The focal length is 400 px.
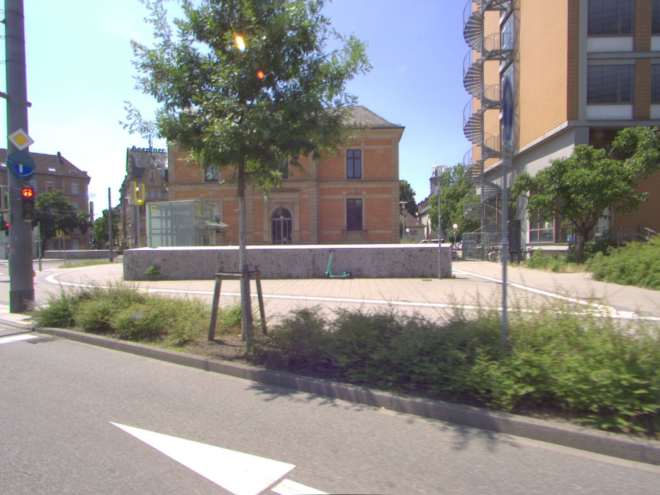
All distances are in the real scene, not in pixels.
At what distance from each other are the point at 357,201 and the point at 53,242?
7331 cm

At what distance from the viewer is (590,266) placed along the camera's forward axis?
1800 cm

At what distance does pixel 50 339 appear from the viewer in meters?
7.53

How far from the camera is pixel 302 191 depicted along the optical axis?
3425 centimetres

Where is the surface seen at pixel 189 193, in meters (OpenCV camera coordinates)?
(-12.17, -4.52, 35.67)

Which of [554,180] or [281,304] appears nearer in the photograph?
[281,304]

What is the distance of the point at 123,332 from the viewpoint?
278 inches

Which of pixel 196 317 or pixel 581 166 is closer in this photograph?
pixel 196 317

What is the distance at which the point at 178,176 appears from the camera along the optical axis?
35733mm

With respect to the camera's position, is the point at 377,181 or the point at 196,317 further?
the point at 377,181

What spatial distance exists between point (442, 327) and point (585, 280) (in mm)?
11194

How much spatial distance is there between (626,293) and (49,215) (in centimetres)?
8319

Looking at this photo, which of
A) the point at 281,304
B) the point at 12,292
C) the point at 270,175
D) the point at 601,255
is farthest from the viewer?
the point at 601,255

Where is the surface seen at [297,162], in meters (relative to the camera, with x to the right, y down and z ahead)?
(-0.50, -1.27, 6.34)

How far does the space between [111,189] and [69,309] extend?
38522 millimetres

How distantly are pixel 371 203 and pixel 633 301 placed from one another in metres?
25.5

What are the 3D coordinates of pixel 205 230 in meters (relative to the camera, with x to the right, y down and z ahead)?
(-8.33, -1.06, 27.43)

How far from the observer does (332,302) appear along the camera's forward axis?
1018 centimetres

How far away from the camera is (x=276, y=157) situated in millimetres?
6039

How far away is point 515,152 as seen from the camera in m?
4.04

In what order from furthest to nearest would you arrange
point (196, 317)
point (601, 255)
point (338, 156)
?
point (601, 255), point (196, 317), point (338, 156)

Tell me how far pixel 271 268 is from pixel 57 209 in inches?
2824

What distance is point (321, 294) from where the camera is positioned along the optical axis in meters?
11.9
